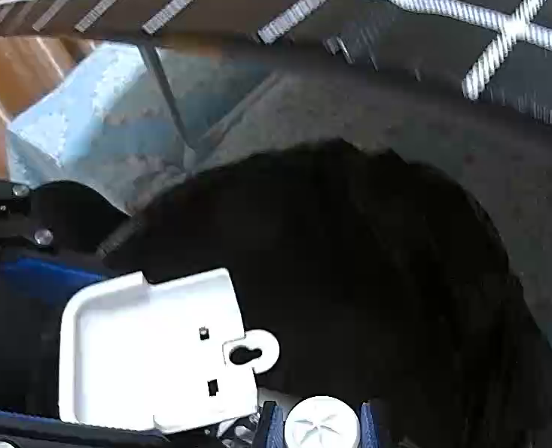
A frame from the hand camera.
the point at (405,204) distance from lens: 17.9cm
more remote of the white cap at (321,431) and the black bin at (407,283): the black bin
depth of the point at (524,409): 13.5cm
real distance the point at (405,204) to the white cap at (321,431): 10.0cm
